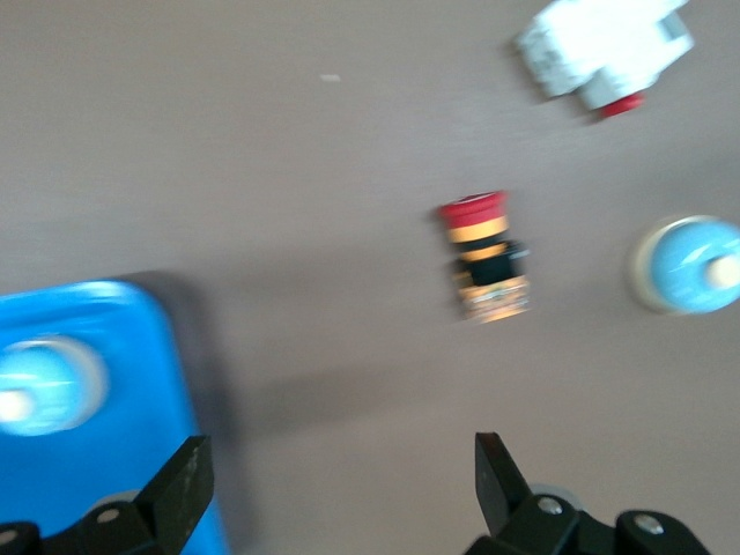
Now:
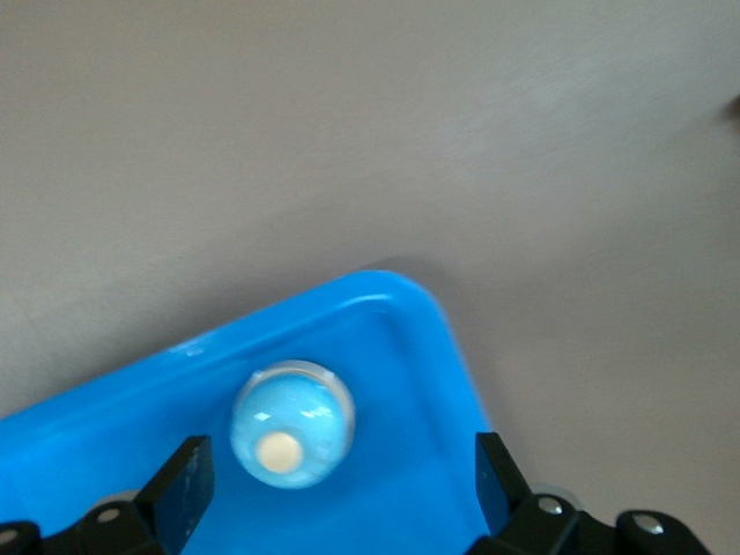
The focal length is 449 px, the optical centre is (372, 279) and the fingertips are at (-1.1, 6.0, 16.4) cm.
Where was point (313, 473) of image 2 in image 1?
[39, 426]
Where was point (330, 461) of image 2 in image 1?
[58, 420]
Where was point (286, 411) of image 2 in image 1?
[23, 376]
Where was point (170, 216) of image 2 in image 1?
out of view
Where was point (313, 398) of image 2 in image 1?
[54, 369]
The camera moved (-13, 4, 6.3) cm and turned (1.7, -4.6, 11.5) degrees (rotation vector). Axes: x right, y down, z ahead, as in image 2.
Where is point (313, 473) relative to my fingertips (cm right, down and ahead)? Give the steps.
In image 1: (39, 426)
Lens distortion: small
Without the rotation = (39, 426) rotated by (-1.7, 4.6, -11.5) degrees = (123, 491)
Parallax in x = 123 − 313 = -190 px
Pixels from centre = 123 − 372 = -249 px
Depth = (focal length × move right − pixels from centre × move ahead) / parallax = (449 × (-13) − (-249) × 6.3) / (-190) = (-5837 − (-1568.7)) / (-190) = -4268.3 / (-190) = 22.5 cm
Right of the camera = (x − centre x) × depth / focal length = (313 − 372) × 22.5 / 449 = -3.0 cm
Down from the camera = (y − centre y) × depth / focal length = (473 − 279) × 22.5 / 449 = 9.7 cm
Offset = (right, down, depth) − fingertips = (-3.0, 9.7, 22.5) − (-1.1, 6.0, 16.4) = (-1.9, 3.7, 6.1) cm
Between the fingers? no
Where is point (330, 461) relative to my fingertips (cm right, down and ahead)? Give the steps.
In image 1: (58, 420)
Lens distortion: small
Without the rotation = (58, 420) rotated by (-1.7, 4.6, -11.5) degrees = (139, 482)
Parallax in x = 139 − 330 = -191 px
Pixels from centre = 139 − 372 = -233 px
Depth = (focal length × move right − pixels from centre × move ahead) / parallax = (449 × (-13) − (-233) × 6.3) / (-191) = (-5837 − (-1467.9)) / (-191) = -4369.1 / (-191) = 22.9 cm
Right of the camera = (x − centre x) × depth / focal length = (330 − 372) × 22.9 / 449 = -2.1 cm
Down from the camera = (y − centre y) × depth / focal length = (461 − 279) × 22.9 / 449 = 9.3 cm
Offset = (right, down, depth) − fingertips = (-2.1, 9.3, 22.9) − (-1.1, 6.0, 16.4) = (-1.0, 3.3, 6.5) cm
Between the fingers? no
